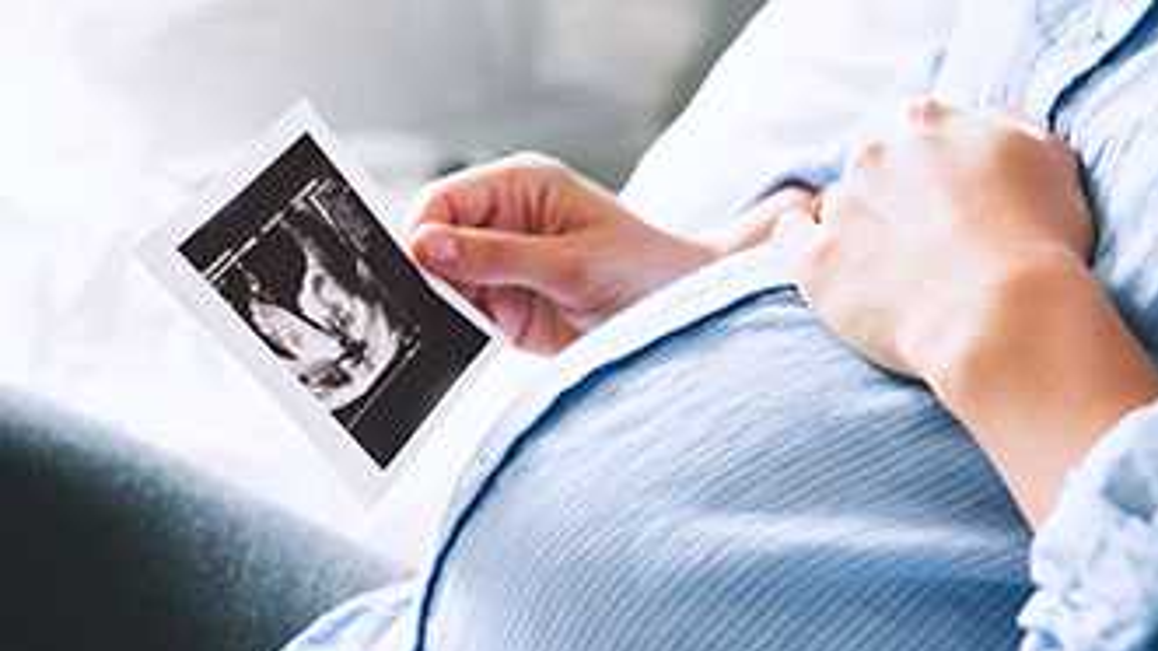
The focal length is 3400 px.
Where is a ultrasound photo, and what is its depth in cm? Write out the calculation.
Location: (327, 299)
Edge pixels: (232, 187), (428, 414)
Span in pixels = sqrt((428 - 232)^2 + (414 - 187)^2) = 300 px
True span ≈ 9.5 cm
Distance = focal length * true span / span in pixels = 3400 * 9.5 / 300 = 107.7 cm
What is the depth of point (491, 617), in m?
0.973
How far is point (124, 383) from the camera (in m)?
1.393
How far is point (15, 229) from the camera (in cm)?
146.4
